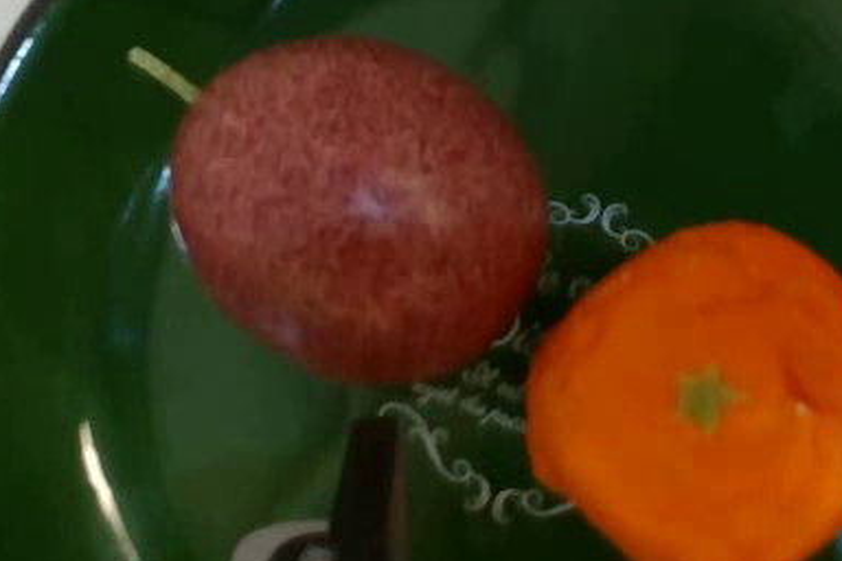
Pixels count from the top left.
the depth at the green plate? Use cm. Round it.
25

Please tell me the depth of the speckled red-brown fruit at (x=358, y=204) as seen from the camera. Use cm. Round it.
21

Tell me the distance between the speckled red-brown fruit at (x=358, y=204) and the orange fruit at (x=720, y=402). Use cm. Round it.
6

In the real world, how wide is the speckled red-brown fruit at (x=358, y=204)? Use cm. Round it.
6

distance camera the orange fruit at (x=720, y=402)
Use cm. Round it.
20

